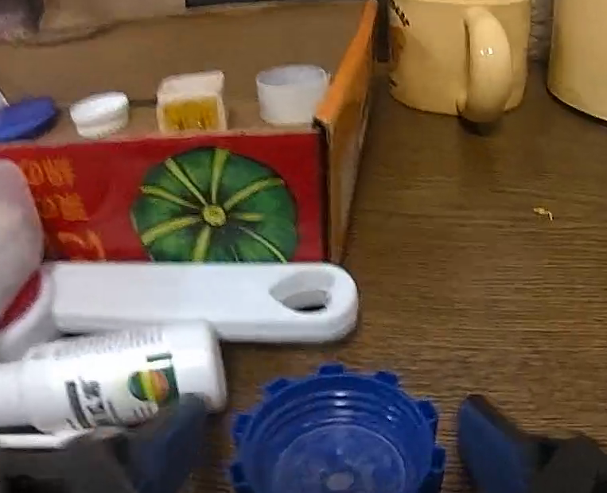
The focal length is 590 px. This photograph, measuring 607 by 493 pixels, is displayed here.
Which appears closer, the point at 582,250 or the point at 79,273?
the point at 79,273

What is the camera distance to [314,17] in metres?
0.370

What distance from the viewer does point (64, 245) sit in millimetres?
212

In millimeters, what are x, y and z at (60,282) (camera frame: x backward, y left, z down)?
(-199, 87, 12)

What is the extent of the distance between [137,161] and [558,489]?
0.518 feet

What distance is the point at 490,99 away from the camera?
1.007 feet

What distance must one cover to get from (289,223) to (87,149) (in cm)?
7.2

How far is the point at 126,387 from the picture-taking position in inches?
6.12

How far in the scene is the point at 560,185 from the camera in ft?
0.911

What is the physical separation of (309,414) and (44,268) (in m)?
0.116

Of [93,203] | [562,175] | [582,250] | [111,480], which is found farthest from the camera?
[562,175]

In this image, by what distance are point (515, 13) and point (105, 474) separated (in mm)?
341

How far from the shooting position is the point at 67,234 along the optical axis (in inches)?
8.20

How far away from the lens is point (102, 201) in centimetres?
19.7

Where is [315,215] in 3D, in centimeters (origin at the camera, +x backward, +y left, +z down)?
(-18.9, -0.4, -1.0)

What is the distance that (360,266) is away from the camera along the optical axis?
235mm

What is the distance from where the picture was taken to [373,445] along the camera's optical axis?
0.476 feet

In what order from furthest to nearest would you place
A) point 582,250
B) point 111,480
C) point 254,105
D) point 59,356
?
point 254,105 → point 582,250 → point 59,356 → point 111,480

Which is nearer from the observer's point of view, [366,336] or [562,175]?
[366,336]

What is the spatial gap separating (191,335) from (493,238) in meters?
0.139

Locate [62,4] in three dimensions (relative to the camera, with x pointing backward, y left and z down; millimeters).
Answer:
(-562, 261, -261)

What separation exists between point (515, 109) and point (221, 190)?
0.833 feet

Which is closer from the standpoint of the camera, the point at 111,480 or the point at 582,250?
the point at 111,480
